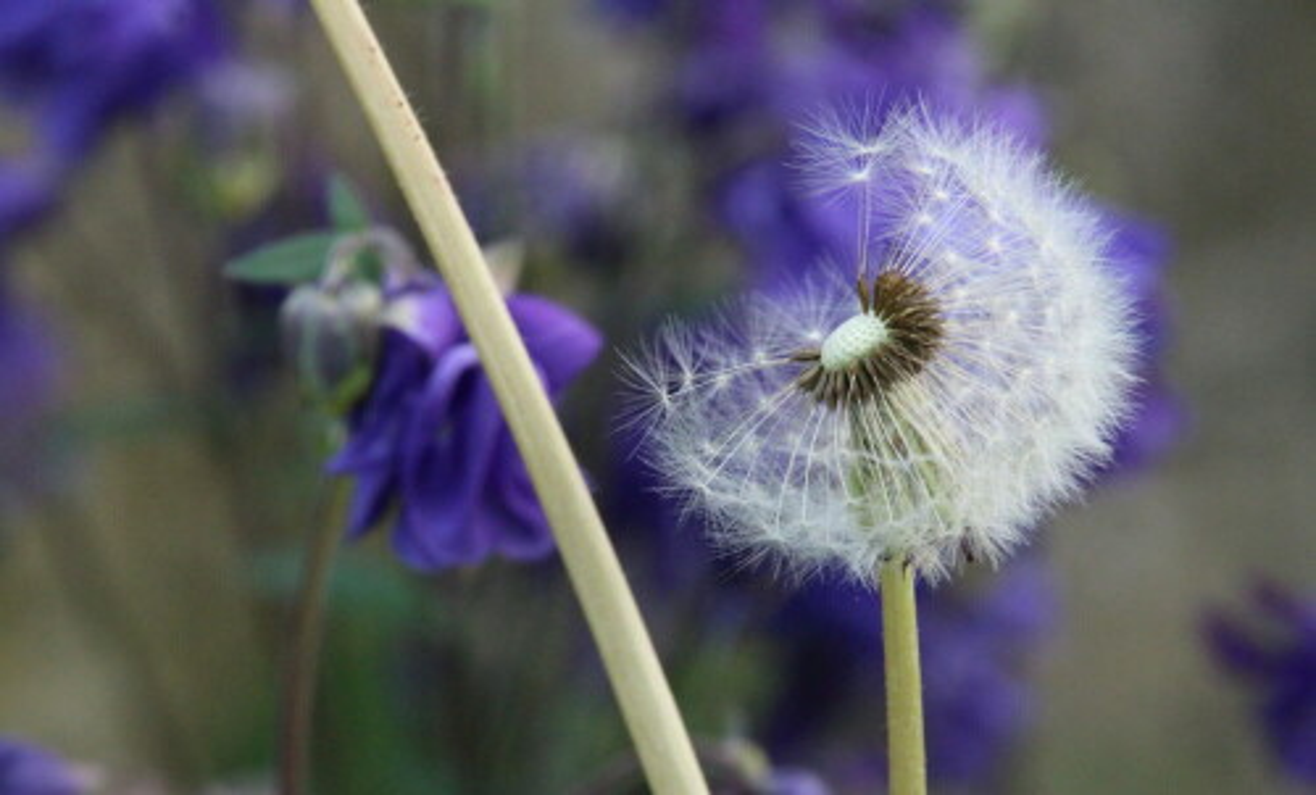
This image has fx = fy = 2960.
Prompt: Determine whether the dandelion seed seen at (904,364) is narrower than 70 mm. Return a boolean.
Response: True

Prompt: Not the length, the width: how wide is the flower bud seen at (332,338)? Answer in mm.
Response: 16

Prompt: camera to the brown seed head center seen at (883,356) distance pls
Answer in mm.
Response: 289

